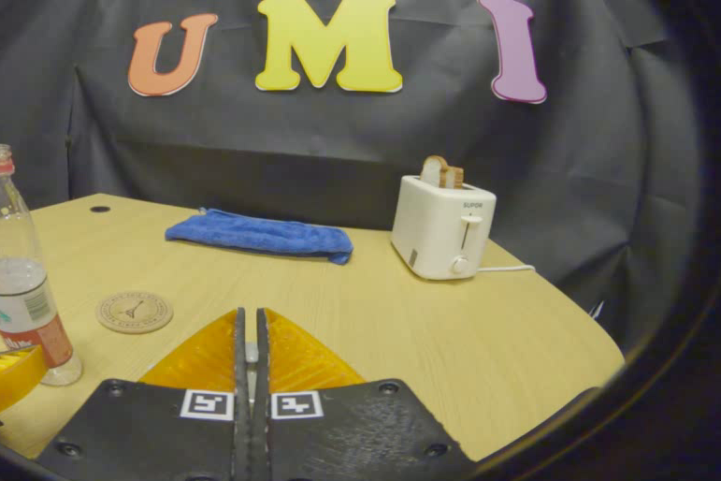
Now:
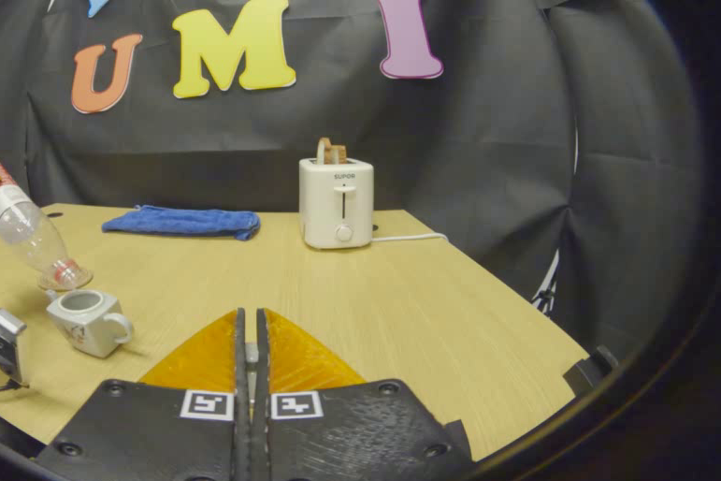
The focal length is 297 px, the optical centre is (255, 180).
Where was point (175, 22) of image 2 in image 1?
[261, 5]
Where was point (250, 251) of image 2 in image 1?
[351, 277]
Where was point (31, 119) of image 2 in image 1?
[77, 97]
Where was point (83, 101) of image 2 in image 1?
[143, 82]
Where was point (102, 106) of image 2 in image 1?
[165, 89]
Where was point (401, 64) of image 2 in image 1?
[511, 84]
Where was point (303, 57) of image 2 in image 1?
[410, 62]
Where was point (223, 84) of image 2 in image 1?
[317, 81]
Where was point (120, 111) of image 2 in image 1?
[187, 98]
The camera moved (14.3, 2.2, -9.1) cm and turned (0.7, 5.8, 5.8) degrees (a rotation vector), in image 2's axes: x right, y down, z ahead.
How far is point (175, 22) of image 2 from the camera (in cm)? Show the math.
Match in image 1: (261, 5)
Lens distortion: too large to triangulate
Estimated depth ≈ 81.1 cm
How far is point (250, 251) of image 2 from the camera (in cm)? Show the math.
Match in image 1: (351, 277)
Lens distortion: too large to triangulate
Estimated depth ≈ 53.1 cm
